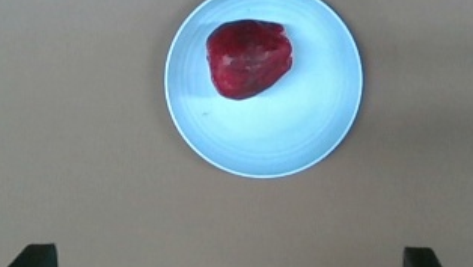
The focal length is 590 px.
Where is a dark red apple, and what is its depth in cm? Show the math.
Position in the image: (250, 53)
Endpoints: (210, 64), (291, 52)
Span in pixels = sqrt((291 - 210)^2 + (64 - 52)^2) = 82 px
True span: about 7.7 cm
Depth = focal length * true span / span in pixels = 590 * 7.7 / 82 = 55.4 cm
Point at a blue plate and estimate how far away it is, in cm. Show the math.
Position in the image: (273, 133)
Endpoints: (164, 79), (362, 79)
Span in pixels = 362 - 164 = 198 px
True span: about 20.1 cm
Depth = focal length * true span / span in pixels = 590 * 20.1 / 198 = 59.9 cm
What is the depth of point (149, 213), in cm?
63.3
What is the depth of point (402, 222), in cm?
63.3
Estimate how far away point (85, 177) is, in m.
0.627
